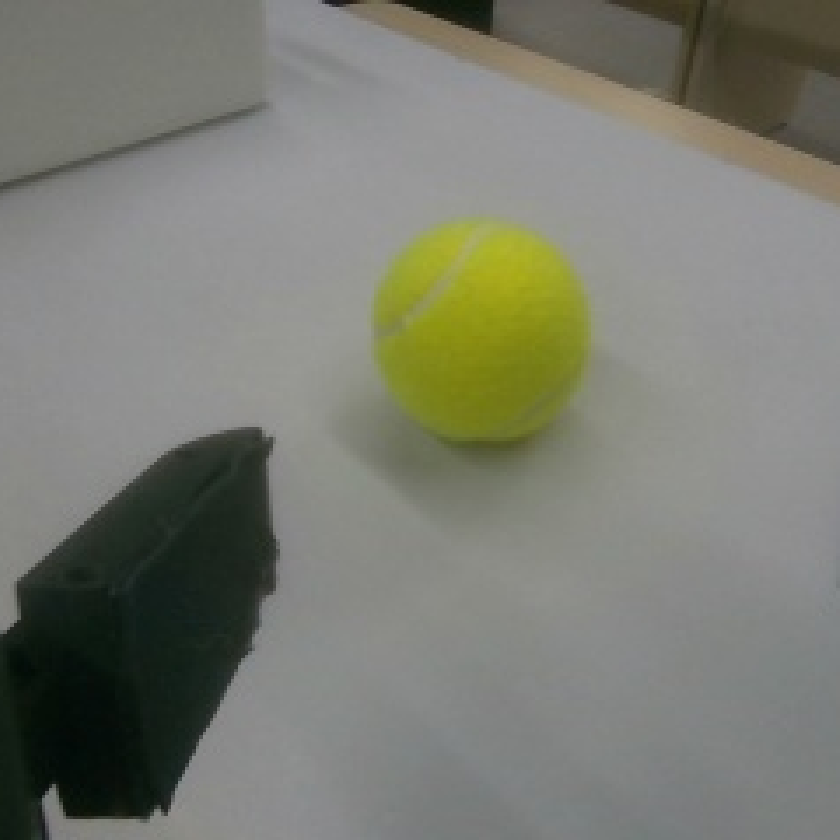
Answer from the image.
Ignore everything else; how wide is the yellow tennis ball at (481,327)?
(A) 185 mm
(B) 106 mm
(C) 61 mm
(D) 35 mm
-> (C) 61 mm
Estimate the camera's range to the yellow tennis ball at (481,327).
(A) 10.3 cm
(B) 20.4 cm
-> (B) 20.4 cm
